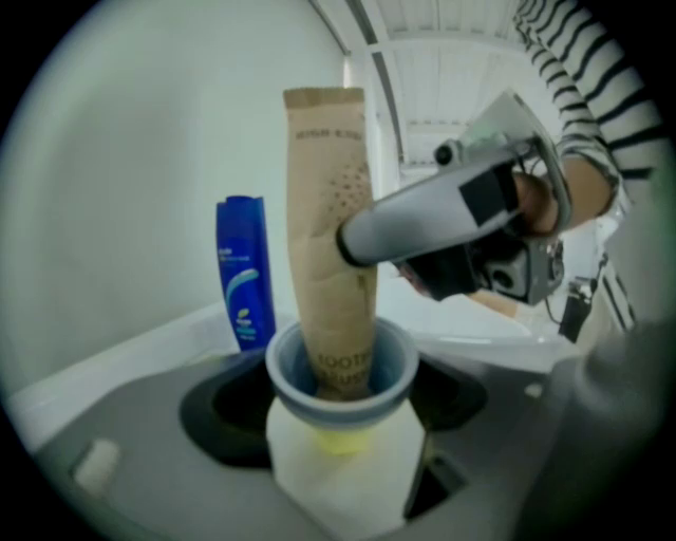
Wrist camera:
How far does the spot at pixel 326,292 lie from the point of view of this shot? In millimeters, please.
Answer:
95 mm.
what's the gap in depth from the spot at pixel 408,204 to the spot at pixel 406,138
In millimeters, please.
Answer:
2144 mm.
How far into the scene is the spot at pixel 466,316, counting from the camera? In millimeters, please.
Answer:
707 mm.
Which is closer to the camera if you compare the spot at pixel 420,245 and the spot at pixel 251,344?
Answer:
The spot at pixel 420,245.
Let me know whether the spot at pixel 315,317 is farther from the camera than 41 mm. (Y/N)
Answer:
Y.
